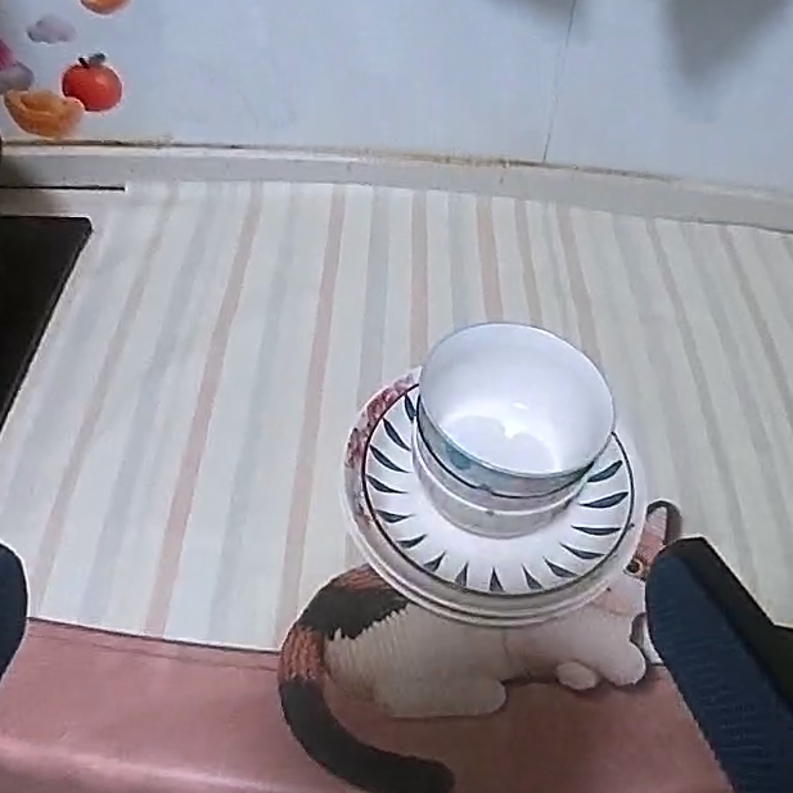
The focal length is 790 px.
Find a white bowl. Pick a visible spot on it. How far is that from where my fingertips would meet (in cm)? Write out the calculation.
Where the fingertips would meet: at (326, 518), depth ≈ 13.1 cm
White bowl: at (516, 410), depth ≈ 48.3 cm
Ahead = object depth - fingertip depth = 48.3 - 13.1 = 35.2 cm
Right of the fingertips ≈ 11.8 cm
Down from the fingertips ≈ 2.7 cm
Distance = √(ahead² + right² + down²) = √(35.2² + 11.8² + 2.7²) = 37.2 cm
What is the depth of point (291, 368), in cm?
60.7
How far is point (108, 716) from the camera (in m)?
0.407
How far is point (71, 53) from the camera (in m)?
0.687
